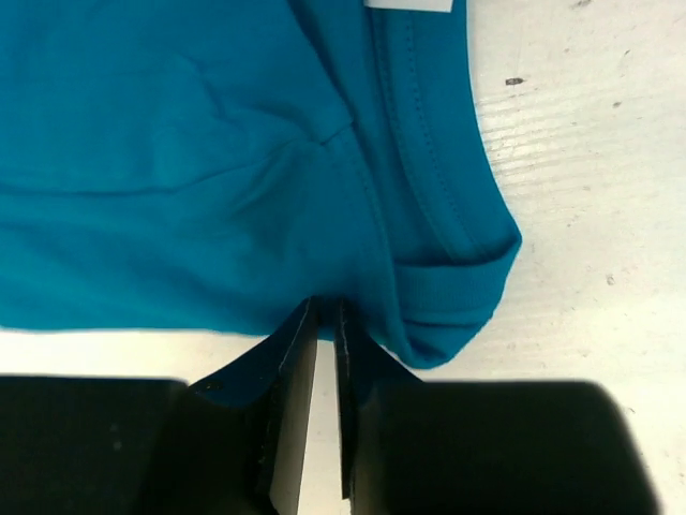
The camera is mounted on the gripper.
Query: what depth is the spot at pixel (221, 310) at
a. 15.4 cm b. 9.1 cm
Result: a.
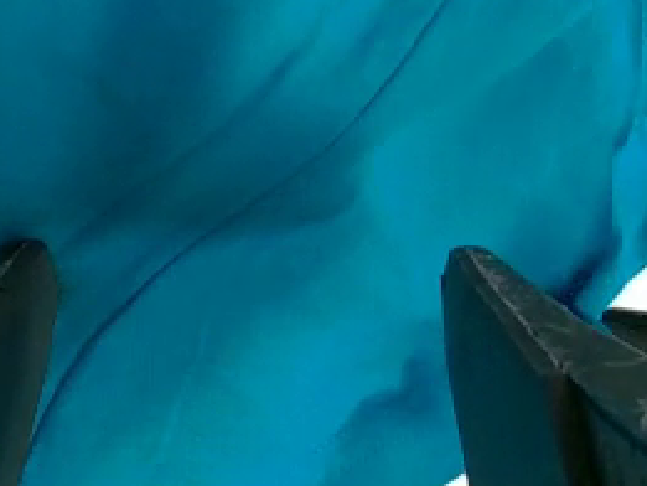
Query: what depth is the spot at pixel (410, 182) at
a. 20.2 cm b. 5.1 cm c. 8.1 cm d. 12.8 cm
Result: a.
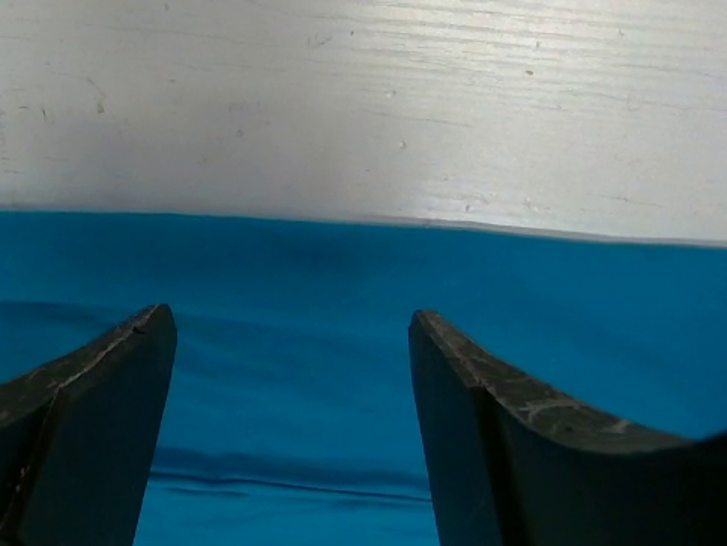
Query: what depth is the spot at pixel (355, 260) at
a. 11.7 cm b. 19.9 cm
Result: b.
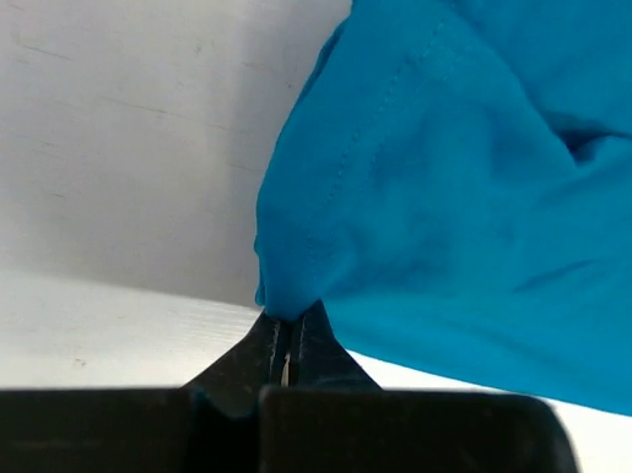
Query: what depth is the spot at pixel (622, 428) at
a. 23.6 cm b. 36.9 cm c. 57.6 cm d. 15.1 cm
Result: a.
